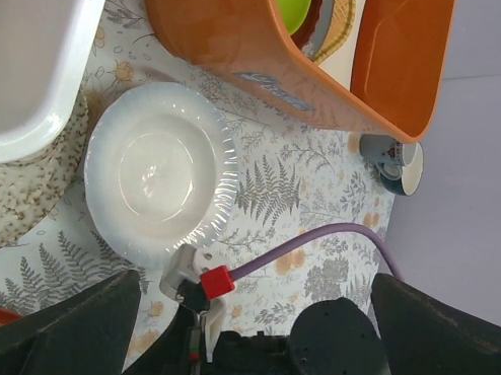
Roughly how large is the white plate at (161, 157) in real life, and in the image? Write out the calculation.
Real span ≈ 17.3 cm
Edge pixels: (161, 83), (161, 264)
Apparent span = 264 − 83 = 181 px
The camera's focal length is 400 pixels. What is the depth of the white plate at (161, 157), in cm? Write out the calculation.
Depth = focal length × real span / apparent span = 400 × 17.3 / 181 = 38.2 cm
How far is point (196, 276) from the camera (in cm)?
26.6
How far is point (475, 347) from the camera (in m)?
0.080
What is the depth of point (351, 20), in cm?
49.8
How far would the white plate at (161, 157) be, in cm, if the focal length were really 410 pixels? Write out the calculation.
Depth = focal length × real span / apparent span = 410 × 17.3 / 181 = 39.2 cm
